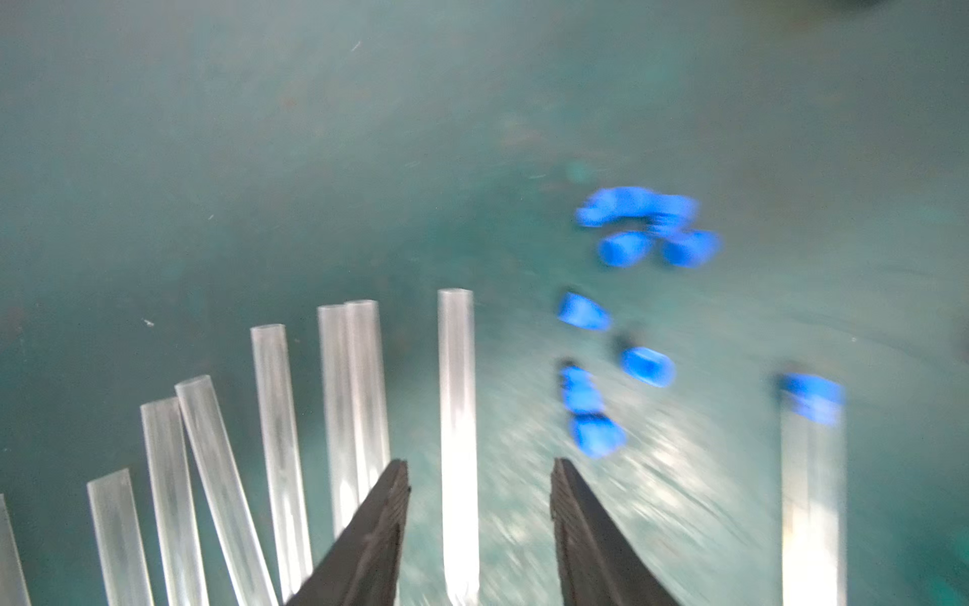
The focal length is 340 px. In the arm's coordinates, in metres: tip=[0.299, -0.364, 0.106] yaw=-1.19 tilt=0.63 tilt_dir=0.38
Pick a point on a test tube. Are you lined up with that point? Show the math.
Test tube: at (455, 299)
Spot straight below the gripper: (480, 423)
Error right in the image ≈ -0.014 m
Error up in the image ≈ 0.063 m
Image right, in the arm's axes = (cos(yaw), sin(yaw)) = (cos(-1.19), sin(-1.19)) = (0.372, -0.928)
Image up, in the arm's axes = (-sin(yaw), cos(yaw)) = (0.928, 0.372)
Move = error right × image right + error up × image up = -0.014 × (0.372, -0.928) + 0.063 × (0.928, 0.372) = (0.053, 0.036) m
Goal = tip + move = (0.299, -0.364) + (0.053, 0.036) = (0.352, -0.328) m
Distance to move = √(0.053² + 0.036²) = 0.064 m
Lined up (within 0.02 m)? 0.064 ≥ 0.02, so no
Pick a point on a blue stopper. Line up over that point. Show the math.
Blue stopper: at (647, 364)
Spot straight below the gripper: (480, 423)
Error right in the image ≈ 0.089 m
Error up in the image ≈ 0.029 m
Image right, in the arm's axes = (cos(yaw), sin(yaw)) = (cos(-1.19), sin(-1.19)) = (0.372, -0.928)
Image up, in the arm's axes = (-sin(yaw), cos(yaw)) = (0.928, 0.372)
Move = error right × image right + error up × image up = 0.089 × (0.372, -0.928) + 0.029 × (0.928, 0.372) = (0.060, -0.072) m
Goal = tip + move = (0.299, -0.364) + (0.060, -0.072) = (0.359, -0.436) m
Distance to move = √(0.060² + (-0.072)²) = 0.094 m
Lined up already (within 0.02 m)? 0.094 ≥ 0.02, so no
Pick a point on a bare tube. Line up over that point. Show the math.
Bare tube: at (197, 392)
Spot straight below the gripper: (480, 423)
Error right in the image ≈ -0.157 m
Error up in the image ≈ 0.015 m
Image right, in the arm's axes = (cos(yaw), sin(yaw)) = (cos(-1.19), sin(-1.19)) = (0.372, -0.928)
Image up, in the arm's axes = (-sin(yaw), cos(yaw)) = (0.928, 0.372)
Move = error right × image right + error up × image up = -0.157 × (0.372, -0.928) + 0.015 × (0.928, 0.372) = (-0.044, 0.151) m
Goal = tip + move = (0.299, -0.364) + (-0.044, 0.151) = (0.255, -0.213) m
Distance to move = √((-0.044)² + 0.151²) = 0.157 m
Lined up already (within 0.02 m)? 0.157 ≥ 0.02, so no
